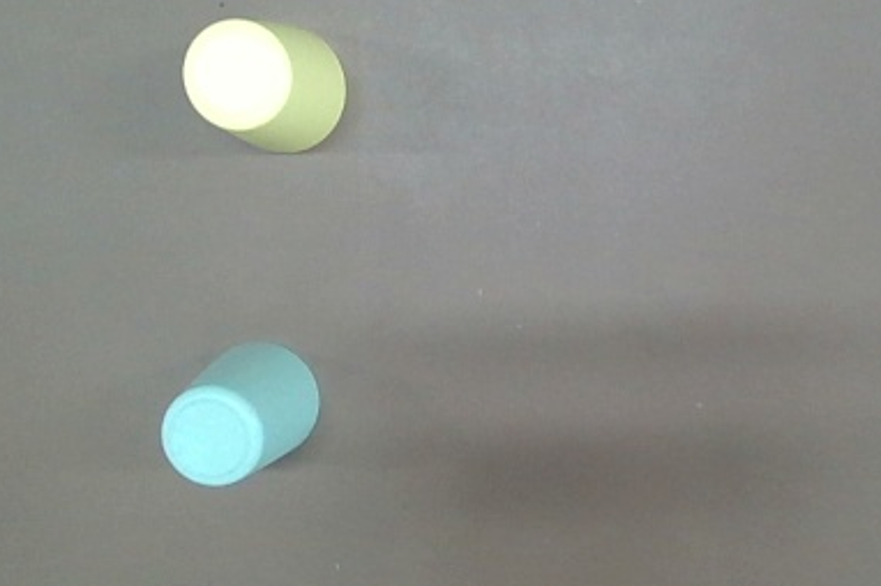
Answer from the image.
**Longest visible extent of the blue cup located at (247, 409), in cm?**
9.8

